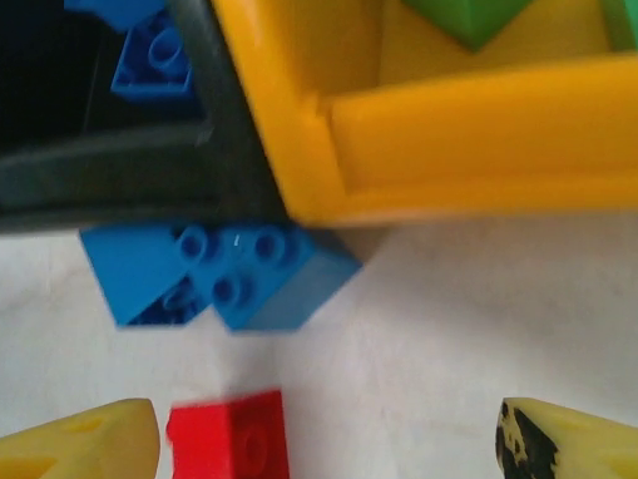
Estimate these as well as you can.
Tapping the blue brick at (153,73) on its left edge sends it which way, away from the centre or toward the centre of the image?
Toward the centre

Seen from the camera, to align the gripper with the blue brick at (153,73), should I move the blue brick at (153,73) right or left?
Right

